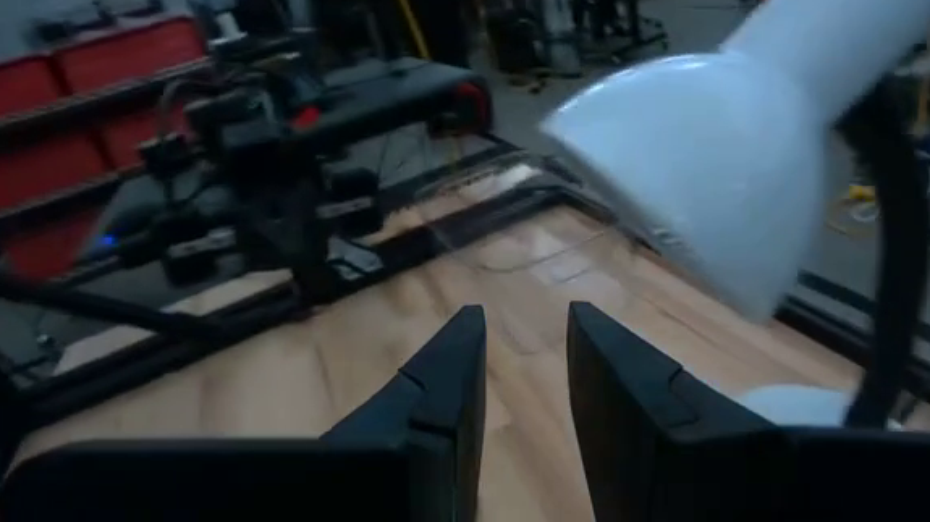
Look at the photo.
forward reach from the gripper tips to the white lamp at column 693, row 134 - 0.104 m
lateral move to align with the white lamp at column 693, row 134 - 0.076 m right
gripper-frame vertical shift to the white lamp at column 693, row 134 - 0.021 m up
